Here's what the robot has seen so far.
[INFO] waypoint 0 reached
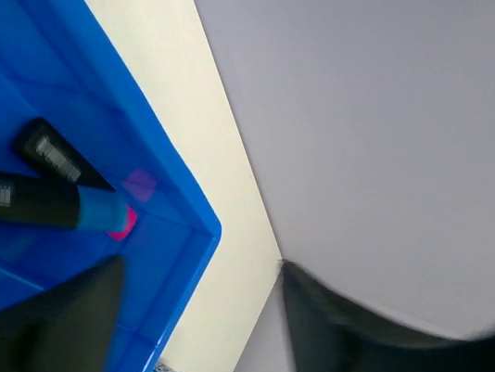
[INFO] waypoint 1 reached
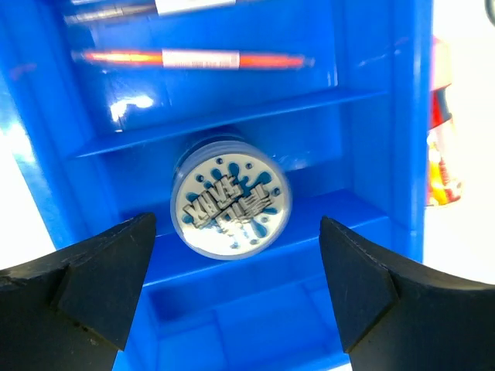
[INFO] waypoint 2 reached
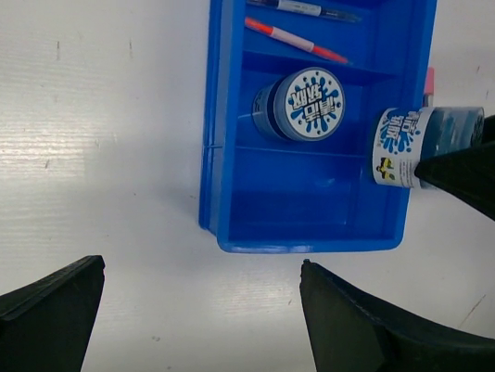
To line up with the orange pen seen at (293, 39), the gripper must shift right.
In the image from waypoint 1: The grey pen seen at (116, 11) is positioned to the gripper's left.
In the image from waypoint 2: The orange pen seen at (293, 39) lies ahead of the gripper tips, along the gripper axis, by 303 mm.
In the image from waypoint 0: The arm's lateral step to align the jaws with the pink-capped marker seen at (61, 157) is 82 mm to the left.
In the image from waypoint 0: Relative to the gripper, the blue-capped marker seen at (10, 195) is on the left.
